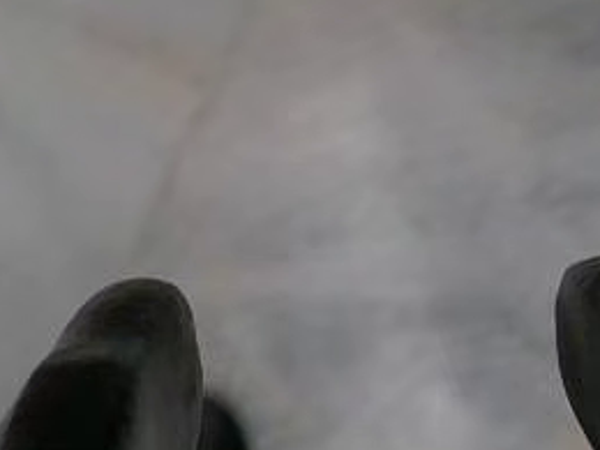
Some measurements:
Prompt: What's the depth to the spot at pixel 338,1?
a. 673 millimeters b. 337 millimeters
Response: a.

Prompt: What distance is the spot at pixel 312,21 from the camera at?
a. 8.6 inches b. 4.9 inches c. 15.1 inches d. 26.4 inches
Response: d.

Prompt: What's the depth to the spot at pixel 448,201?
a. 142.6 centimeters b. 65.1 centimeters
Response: b.

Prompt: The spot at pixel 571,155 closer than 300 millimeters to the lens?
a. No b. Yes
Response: a.

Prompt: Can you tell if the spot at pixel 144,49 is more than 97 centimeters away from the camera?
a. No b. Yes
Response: a.

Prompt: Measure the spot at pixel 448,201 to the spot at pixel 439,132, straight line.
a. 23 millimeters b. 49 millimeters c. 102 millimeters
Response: b.

